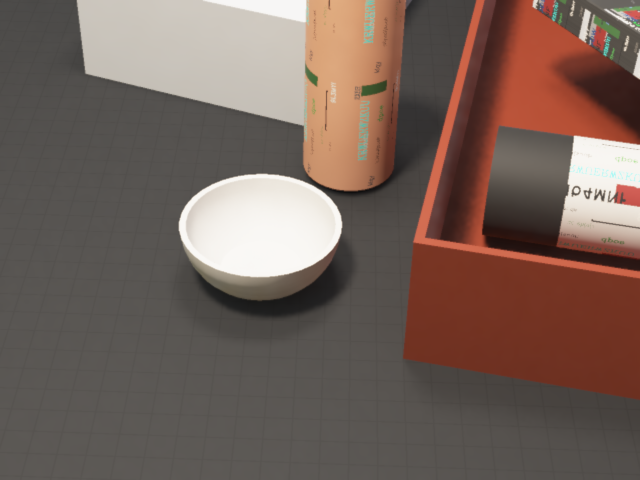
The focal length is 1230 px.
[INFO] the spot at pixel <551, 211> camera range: 635 mm
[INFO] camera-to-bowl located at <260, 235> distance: 669 mm
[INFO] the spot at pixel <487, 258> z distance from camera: 556 mm
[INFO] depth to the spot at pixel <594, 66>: 816 mm
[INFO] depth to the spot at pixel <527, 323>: 575 mm
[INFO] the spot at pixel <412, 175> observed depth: 724 mm
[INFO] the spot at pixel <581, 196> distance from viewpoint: 630 mm
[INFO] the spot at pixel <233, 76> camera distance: 757 mm
